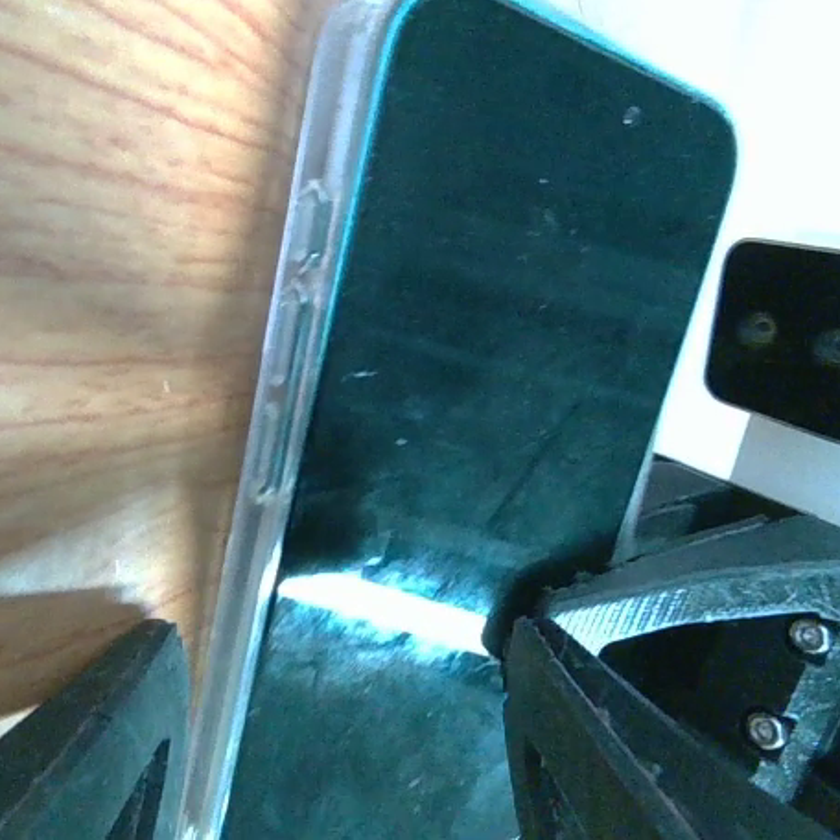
**Question:** alignment move for the phone case at (356,39)? Answer in mm.
**Answer:** Needs 1 mm right and 75 mm up to point at the phone case at (356,39).

**Question:** Would the gripper still be short of the phone case at (356,39) after advancing 10 mm in the direction it points? True or false?
**Answer:** true

